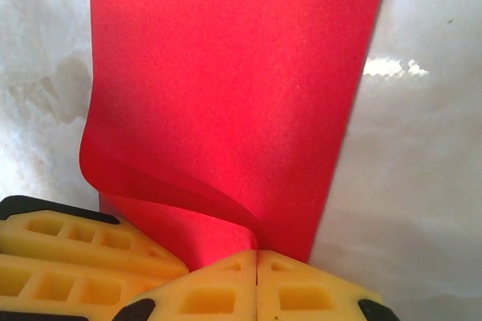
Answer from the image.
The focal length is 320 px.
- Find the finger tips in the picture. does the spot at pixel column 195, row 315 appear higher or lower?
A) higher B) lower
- B) lower
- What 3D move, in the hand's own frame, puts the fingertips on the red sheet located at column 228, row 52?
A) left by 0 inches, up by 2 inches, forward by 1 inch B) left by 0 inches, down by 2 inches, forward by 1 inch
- A) left by 0 inches, up by 2 inches, forward by 1 inch
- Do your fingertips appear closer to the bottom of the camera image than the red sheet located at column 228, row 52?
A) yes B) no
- A) yes
